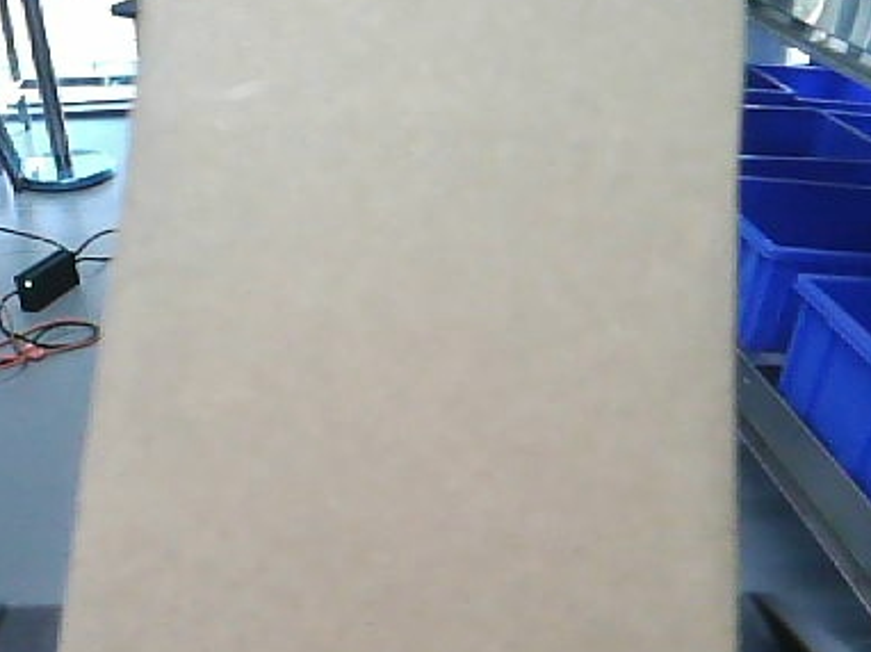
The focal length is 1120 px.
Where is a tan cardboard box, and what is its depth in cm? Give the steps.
Location: (418, 429)
Opposite edges: (91, 401), (732, 406)
Span in pixels = √((732 - 91)² + (406 - 401)²) = 641 px
Physical span ≈ 4.6 cm
Depth = focal length × physical span / span in pixels = 1120 × 4.6 / 641 = 8.0 cm
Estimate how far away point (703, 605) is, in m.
0.077
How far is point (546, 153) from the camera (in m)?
0.083
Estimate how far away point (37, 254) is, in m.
2.984
